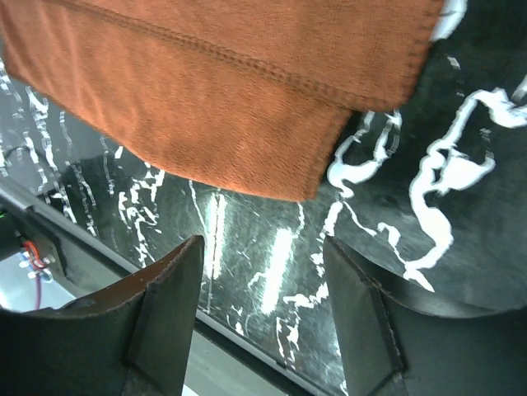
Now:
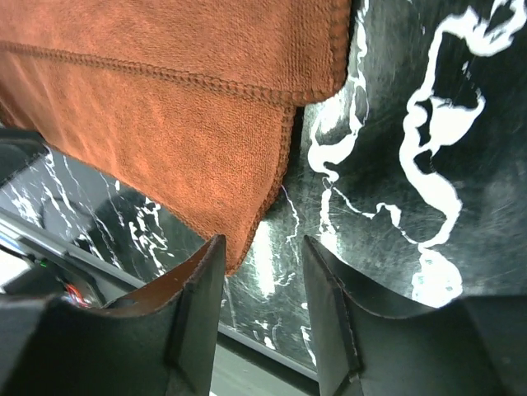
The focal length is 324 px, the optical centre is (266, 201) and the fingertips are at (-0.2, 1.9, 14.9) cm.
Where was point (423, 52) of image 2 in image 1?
[455, 111]
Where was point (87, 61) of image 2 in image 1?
[134, 25]
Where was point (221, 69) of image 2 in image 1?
[287, 61]
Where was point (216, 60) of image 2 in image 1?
[284, 51]
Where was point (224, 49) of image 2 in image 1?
[296, 42]
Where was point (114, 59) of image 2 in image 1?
[166, 29]
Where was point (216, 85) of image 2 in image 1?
[277, 74]
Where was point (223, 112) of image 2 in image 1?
[275, 101]
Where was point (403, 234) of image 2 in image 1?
[395, 253]
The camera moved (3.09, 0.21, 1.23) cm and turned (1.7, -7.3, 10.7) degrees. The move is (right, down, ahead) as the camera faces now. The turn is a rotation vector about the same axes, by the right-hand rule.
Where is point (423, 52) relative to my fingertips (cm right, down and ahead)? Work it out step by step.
Same point in image 1: (455, 111)
Lens distortion: small
Corrected for the turn = (455, 111) rotated by (-1.7, 7.3, -10.7) degrees = (491, 74)
Shift in x = 491 - 423 = 68 px
Pixels from centre = 491 - 266 = 225 px
Depth = (focal length * move right - pixels from centre * move ahead) / shift = (324 * 3.09 - 225 * 1.23) / 68 = (1001.16 - 276.75) / 68 = 724.41 / 68 = 10.7 cm
Right of the camera = (x - centre x) * depth / focal length = (423 - 266) * 10.7 / 324 = 5.2 cm
Down from the camera = (y - centre y) * depth / focal length = (52 - 201) * 10.7 / 324 = -4.9 cm
From the fingertips = (right, down, depth) - fingertips = (5.2, -4.9, 10.7) - (-0.2, 1.9, 14.9) = (5.4, -6.8, -4.2) cm
Would the fingertips close on that exact spot? no
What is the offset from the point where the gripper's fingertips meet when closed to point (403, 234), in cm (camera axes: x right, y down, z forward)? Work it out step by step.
Same point in image 1: (395, 253)
Lens distortion: small
Corrected for the turn = (395, 253) rotated by (-1.7, 7.3, -10.7) degrees = (455, 236)
Shift in x = 455 - 403 = 52 px
Pixels from centre = 455 - 266 = 189 px
Depth = (focal length * move right - pixels from centre * move ahead) / shift = (324 * 3.09 - 189 * 1.23) / 52 = (1001.16 - 232.47) / 52 = 768.69 / 52 = 14.8 cm
Right of the camera = (x - centre x) * depth / focal length = (403 - 266) * 14.8 / 324 = 6.3 cm
Down from the camera = (y - centre y) * depth / focal length = (234 - 201) * 14.8 / 324 = 1.5 cm
From the fingertips = (right, down, depth) - fingertips = (6.3, 1.5, 14.8) - (-0.2, 1.9, 14.9) = (6.5, -0.4, -0.1) cm
Would the fingertips close on that exact spot? no
